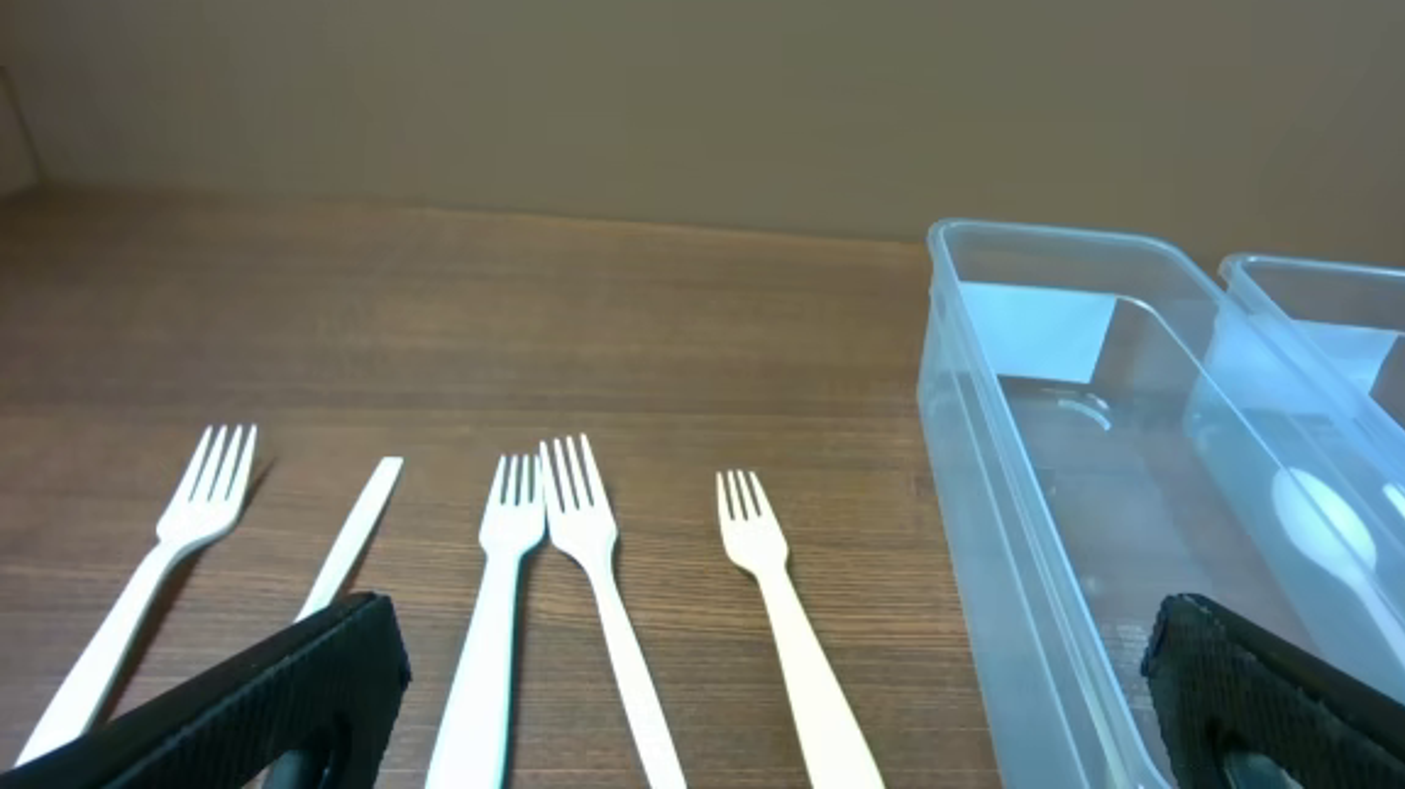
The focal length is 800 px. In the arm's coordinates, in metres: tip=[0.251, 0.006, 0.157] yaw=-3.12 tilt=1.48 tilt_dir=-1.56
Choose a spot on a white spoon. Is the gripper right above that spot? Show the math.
White spoon: pixel (1323, 523)
Spot straight below the gripper: below the picture
Error right in the picture ≈ 0.227 m
Error up in the picture ≈ 0.168 m
Picture right, in the arm's axes = (cos(yaw), sin(yaw)) = (cos(-3.12), sin(-3.12)) = (-1.000, -0.022)
Picture up, in the arm's axes = (-sin(yaw), cos(yaw)) = (0.022, -1.000)
Move = error right × picture right + error up × picture up = 0.227 × (-1.000, -0.022) + 0.168 × (0.022, -1.000) = (-0.223, -0.173) m
Target = tip + move = (0.251, 0.006) + (-0.223, -0.173) = (0.028, -0.167) m
Length of the move = √((-0.223)² + (-0.173)²) = 0.282 m
Lined up (within 0.02 m)? 0.282 ≥ 0.02, so no
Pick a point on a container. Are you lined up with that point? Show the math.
Container: pixel (1154, 472)
Spot straight below the gripper: below the picture
Error right in the picture ≈ 0.206 m
Error up in the picture ≈ 0.250 m
Picture right, in the arm's axes = (cos(yaw), sin(yaw)) = (cos(-3.12), sin(-3.12)) = (-1.000, -0.022)
Picture up, in the arm's axes = (-sin(yaw), cos(yaw)) = (0.022, -1.000)
Move = error right × picture right + error up × picture up = 0.206 × (-1.000, -0.022) + 0.250 × (0.022, -1.000) = (-0.200, -0.255) m
Target = tip + move = (0.251, 0.006) + (-0.200, -0.255) = (0.051, -0.249) m
Length of the move = √((-0.200)² + (-0.255)²) = 0.324 m
Lined up (within 0.02 m)? 0.324 ≥ 0.02, so no
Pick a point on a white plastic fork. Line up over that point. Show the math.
White plastic fork: pixel (199, 521)
Spot straight below the gripper: below the picture
Error right in the picture ≈ -0.225 m
Error up in the picture ≈ 0.173 m
Picture right, in the arm's axes = (cos(yaw), sin(yaw)) = (cos(-3.12), sin(-3.12)) = (-1.000, -0.022)
Picture up, in the arm's axes = (-sin(yaw), cos(yaw)) = (0.022, -1.000)
Move = error right × picture right + error up × picture up = -0.225 × (-1.000, -0.022) + 0.173 × (0.022, -1.000) = (0.229, -0.168) m
Target = tip + move = (0.251, 0.006) + (0.229, -0.168) = (0.480, -0.162) m
Length of the move = √(0.229² + (-0.168)²) = 0.284 m
Lined up to begin with (within 0.02 m)? 0.284 ≥ 0.02, so no
